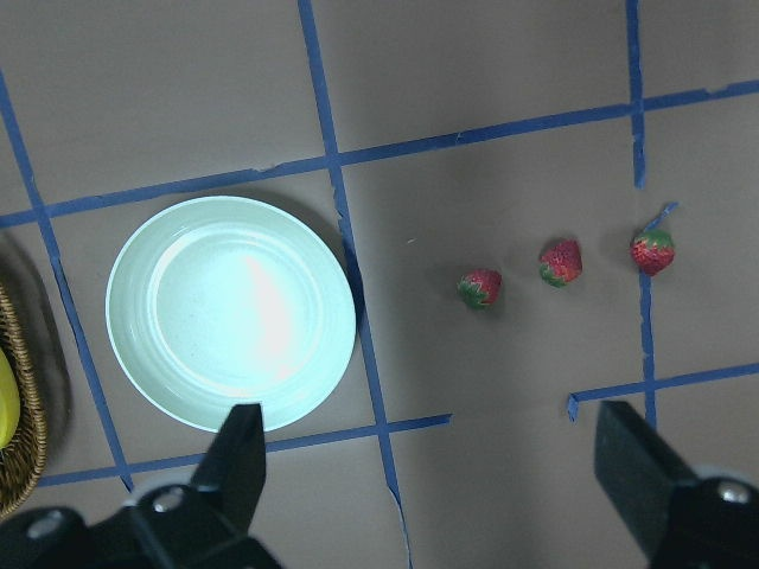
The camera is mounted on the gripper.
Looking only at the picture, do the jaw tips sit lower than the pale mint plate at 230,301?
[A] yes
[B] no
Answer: [A]
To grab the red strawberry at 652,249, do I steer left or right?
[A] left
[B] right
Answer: [B]
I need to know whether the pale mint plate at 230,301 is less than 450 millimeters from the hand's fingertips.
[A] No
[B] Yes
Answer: [B]
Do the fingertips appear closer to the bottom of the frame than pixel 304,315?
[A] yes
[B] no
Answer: [A]
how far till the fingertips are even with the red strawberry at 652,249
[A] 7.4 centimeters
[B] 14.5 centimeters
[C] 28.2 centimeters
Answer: [C]
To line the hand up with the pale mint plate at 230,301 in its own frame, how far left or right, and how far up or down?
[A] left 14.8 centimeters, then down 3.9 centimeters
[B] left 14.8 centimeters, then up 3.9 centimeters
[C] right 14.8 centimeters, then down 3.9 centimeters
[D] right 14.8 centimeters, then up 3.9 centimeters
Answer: [A]
